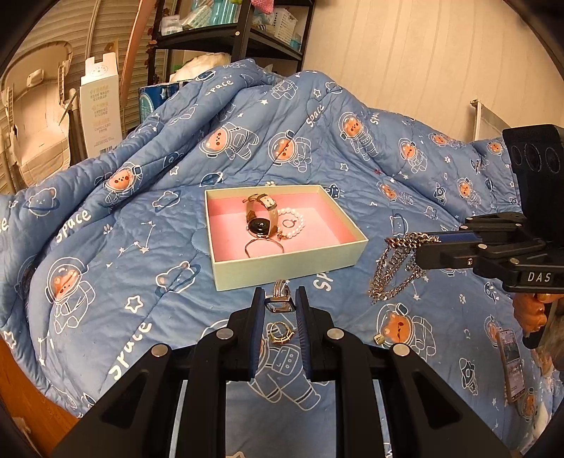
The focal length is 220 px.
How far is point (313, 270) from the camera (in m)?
0.271
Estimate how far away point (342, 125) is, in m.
0.463
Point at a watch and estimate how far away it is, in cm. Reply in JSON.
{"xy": [263, 228], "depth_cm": 31.8}
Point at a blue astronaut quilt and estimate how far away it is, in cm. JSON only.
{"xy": [106, 274], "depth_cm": 20.1}
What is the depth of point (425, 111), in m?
0.954
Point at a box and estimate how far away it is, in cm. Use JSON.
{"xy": [304, 255], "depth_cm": 24.3}
